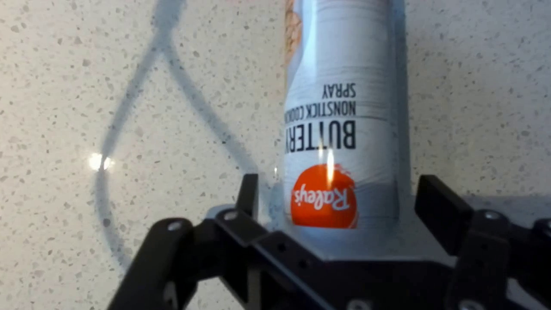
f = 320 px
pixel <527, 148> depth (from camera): 21.1 centimetres.
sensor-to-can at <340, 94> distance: 14.5 centimetres.
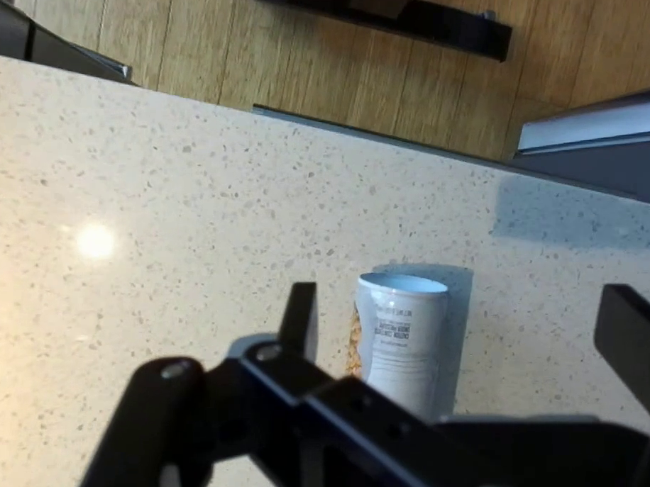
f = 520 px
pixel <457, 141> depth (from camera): 124.5 centimetres.
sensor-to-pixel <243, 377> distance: 11.3 centimetres.
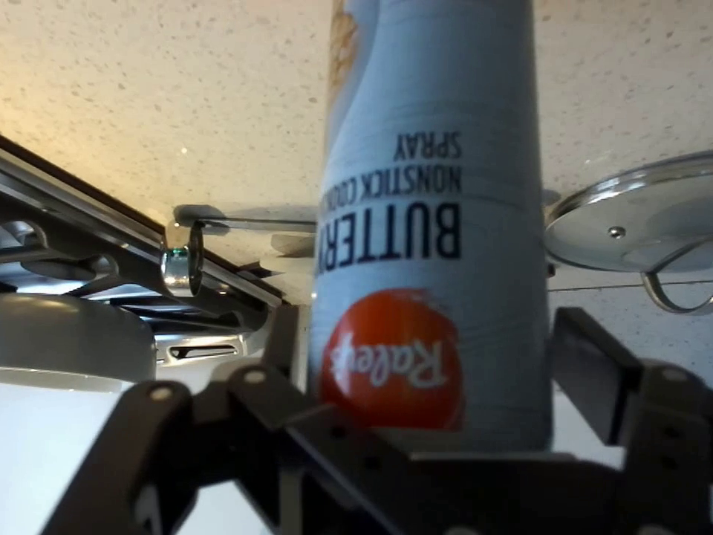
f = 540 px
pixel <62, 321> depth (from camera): 42.0 centimetres.
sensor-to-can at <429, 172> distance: 11.8 centimetres.
